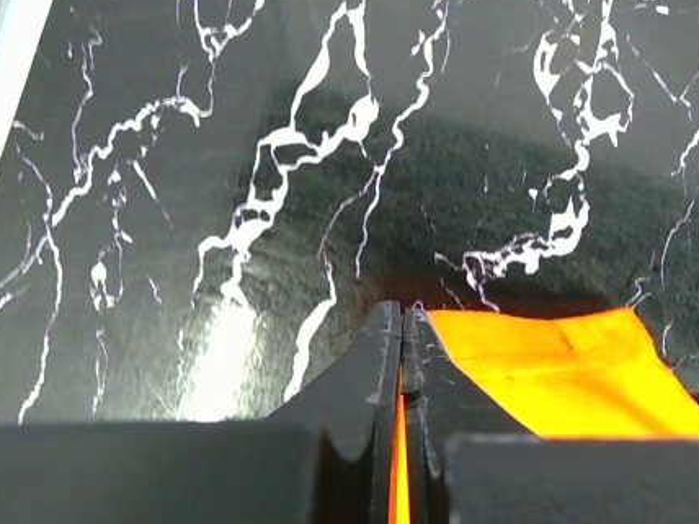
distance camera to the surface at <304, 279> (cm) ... 28.3
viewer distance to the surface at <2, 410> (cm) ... 28.2
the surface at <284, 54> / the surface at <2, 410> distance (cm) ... 19.3
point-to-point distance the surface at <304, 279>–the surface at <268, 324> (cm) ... 2.5
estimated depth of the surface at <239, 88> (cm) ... 28.2
